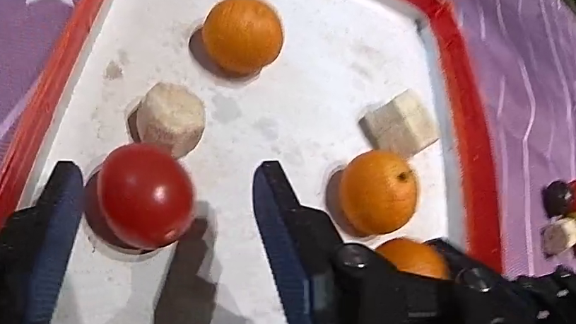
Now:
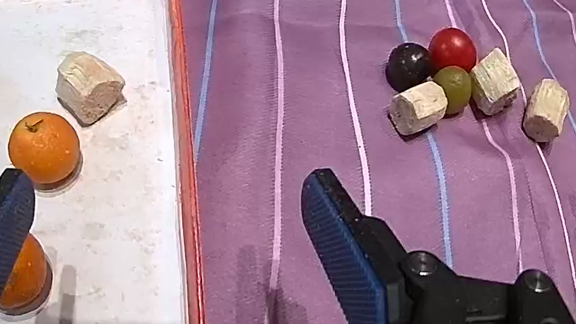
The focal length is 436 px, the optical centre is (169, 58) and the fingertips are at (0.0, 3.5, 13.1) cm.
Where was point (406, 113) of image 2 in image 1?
[559, 239]
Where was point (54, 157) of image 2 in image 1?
[409, 215]
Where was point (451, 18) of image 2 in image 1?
[574, 167]
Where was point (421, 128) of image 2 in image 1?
[561, 253]
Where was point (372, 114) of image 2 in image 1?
[536, 229]
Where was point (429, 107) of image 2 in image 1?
[572, 241]
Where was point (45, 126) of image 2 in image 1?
[414, 179]
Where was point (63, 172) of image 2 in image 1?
[399, 227]
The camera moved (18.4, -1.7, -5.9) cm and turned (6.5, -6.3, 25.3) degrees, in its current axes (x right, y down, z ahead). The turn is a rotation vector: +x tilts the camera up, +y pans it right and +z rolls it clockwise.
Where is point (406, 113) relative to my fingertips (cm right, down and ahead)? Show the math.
Same point in image 1: (559, 239)
Lens distortion: too large to triangulate
Estimated depth ≈ 20.0 cm
Right of the camera ≈ 12.3 cm
Down from the camera ≈ 2.8 cm
From the fingertips = (right, down, depth) - fingertips = (12.3, 2.8, 20.0) - (0.0, 3.5, 13.1) = (12.3, -0.7, 6.9) cm
Would closing now pinch that exact spot? no
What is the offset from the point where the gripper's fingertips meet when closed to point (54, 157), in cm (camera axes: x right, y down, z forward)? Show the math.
Same point in image 1: (409, 215)
Lens distortion: too large to triangulate
Estimated depth ≈ 19.0 cm
Right of the camera ≈ -5.2 cm
Down from the camera ≈ 4.5 cm
From the fingertips = (right, down, depth) - fingertips = (-5.2, 4.5, 19.0) - (0.0, 3.5, 13.1) = (-5.2, 1.0, 5.9) cm
Would closing now pinch that exact spot? no
